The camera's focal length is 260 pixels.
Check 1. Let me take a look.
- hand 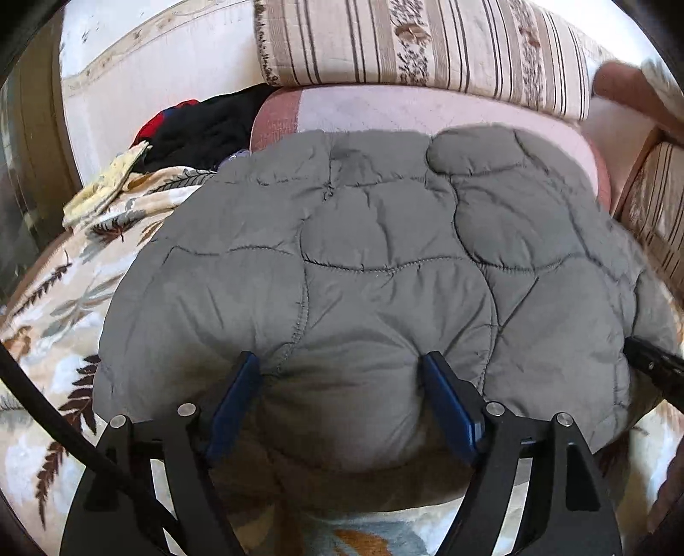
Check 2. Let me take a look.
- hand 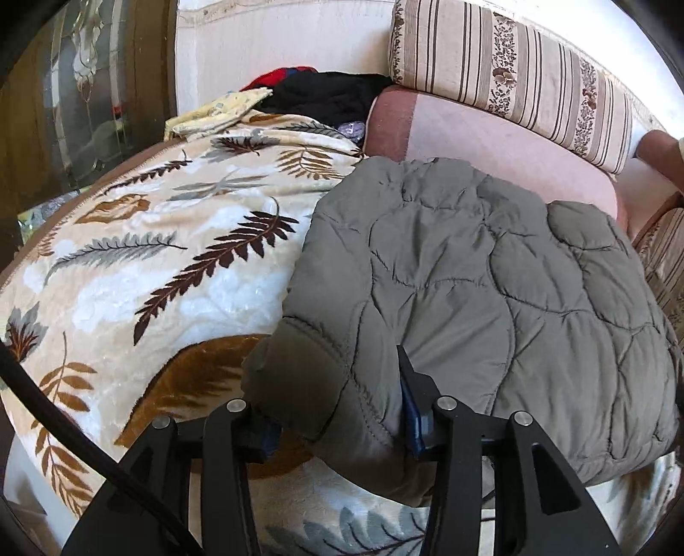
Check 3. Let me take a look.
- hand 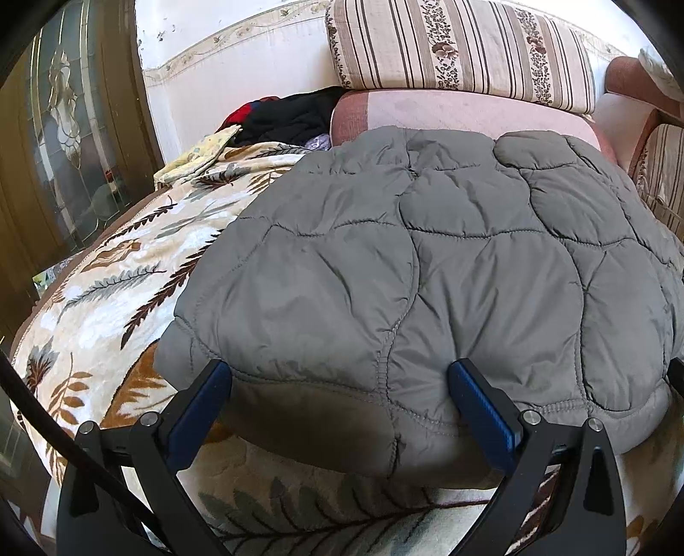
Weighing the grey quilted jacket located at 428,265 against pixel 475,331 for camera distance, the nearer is pixel 475,331.
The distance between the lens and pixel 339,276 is 120 millimetres.
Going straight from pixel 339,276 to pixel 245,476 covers 124 millimetres.
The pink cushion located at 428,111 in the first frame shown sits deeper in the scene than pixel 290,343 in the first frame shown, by 230 millimetres.
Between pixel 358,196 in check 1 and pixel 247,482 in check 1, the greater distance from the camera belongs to pixel 358,196 in check 1.
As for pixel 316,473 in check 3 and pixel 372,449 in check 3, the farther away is pixel 316,473 in check 3.
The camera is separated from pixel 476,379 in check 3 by 79 millimetres.
